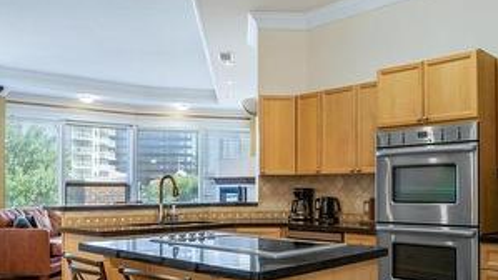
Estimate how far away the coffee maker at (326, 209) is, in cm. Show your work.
Edge pixels: (328, 195), (328, 226)
Real span ≈ 29.7 cm
Span in the image = 226 - 195 = 31 px
Focal length ≈ 480 px
Distance = focal length · real span / span in the image = 480 · 29.7 / 31 = 459.9 cm
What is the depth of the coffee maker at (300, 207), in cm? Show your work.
Edge pixels: (301, 186), (301, 223)
Real span ≈ 36.4 cm
Span in the image = 223 - 186 = 37 px
Distance = focal length · real span / span in the image = 480 · 36.4 / 37 = 472.2 cm
